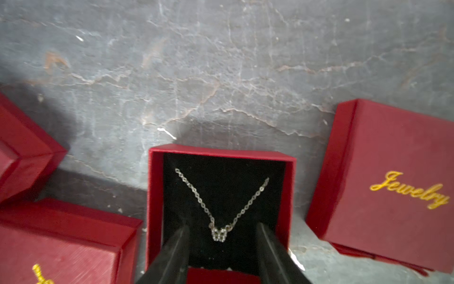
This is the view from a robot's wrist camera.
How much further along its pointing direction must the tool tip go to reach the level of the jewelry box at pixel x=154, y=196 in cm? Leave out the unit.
1.1
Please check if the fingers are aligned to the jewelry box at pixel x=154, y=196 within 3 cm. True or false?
False.
